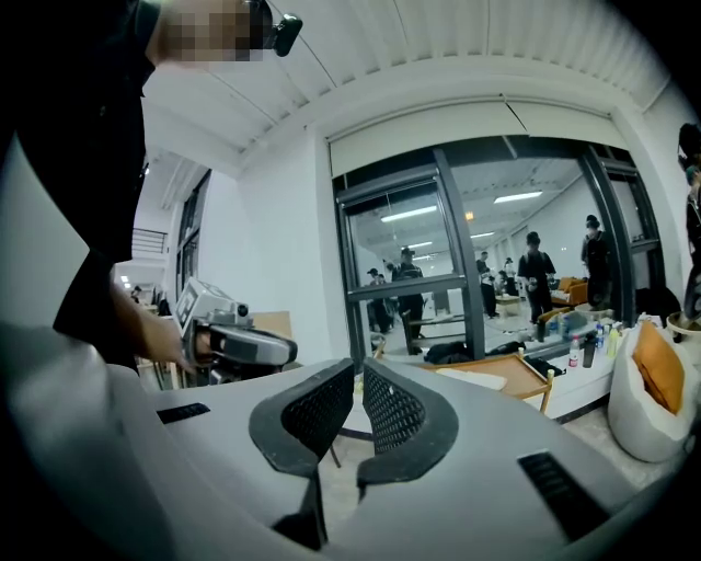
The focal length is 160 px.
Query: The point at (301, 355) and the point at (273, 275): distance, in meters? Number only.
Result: 0.644
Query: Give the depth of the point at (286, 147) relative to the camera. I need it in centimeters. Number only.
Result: 128.1
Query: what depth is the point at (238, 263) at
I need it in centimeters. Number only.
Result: 144.2
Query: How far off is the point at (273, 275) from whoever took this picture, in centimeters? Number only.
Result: 121.7
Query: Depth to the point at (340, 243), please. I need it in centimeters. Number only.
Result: 130.0
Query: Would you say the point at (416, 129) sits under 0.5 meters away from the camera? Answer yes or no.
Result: No.
